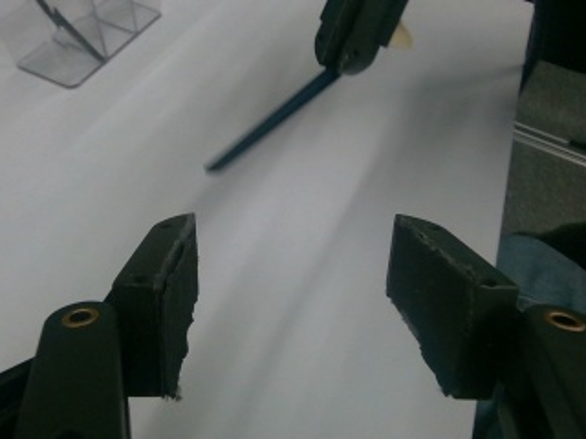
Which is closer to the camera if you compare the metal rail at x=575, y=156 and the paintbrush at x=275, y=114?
paintbrush
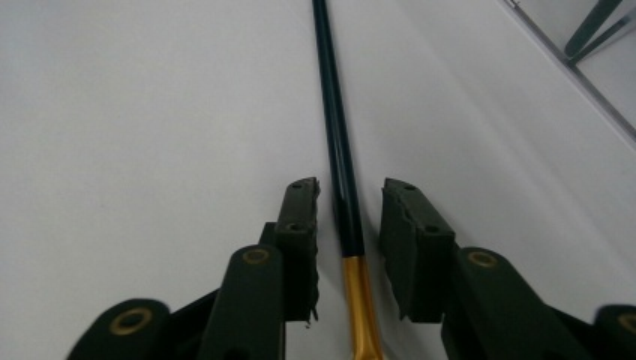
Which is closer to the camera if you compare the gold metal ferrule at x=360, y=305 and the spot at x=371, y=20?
gold metal ferrule at x=360, y=305
